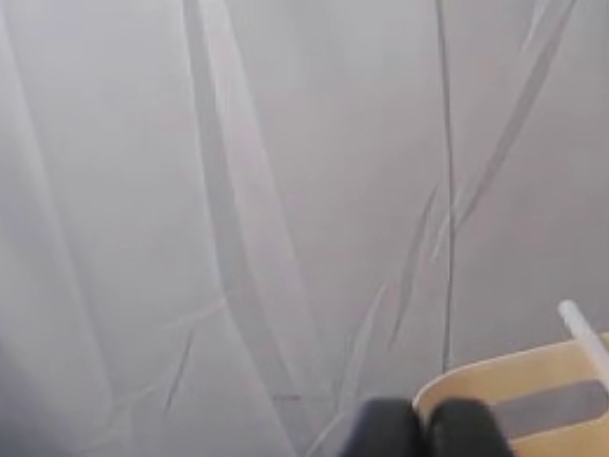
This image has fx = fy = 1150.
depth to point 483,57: 82 cm
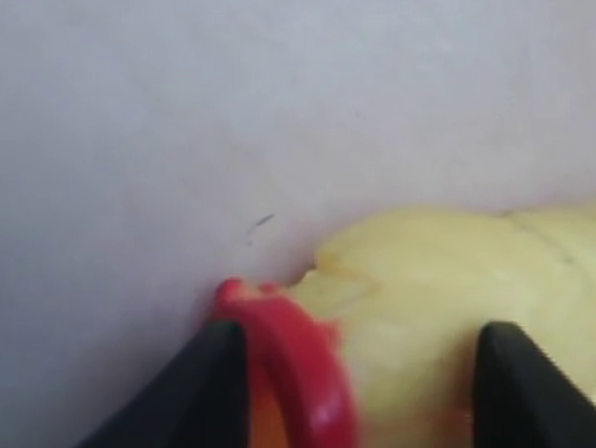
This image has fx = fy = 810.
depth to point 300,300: 13 cm
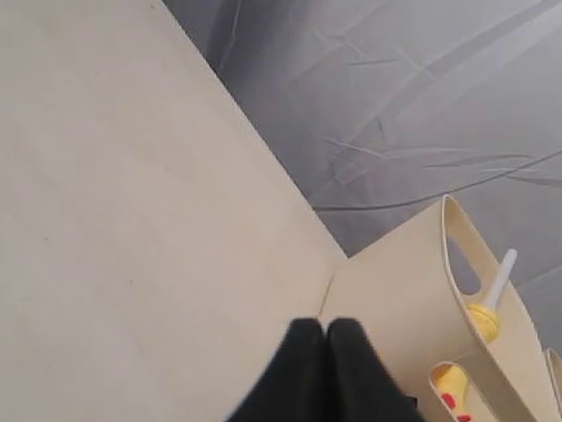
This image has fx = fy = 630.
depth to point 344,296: 58 cm
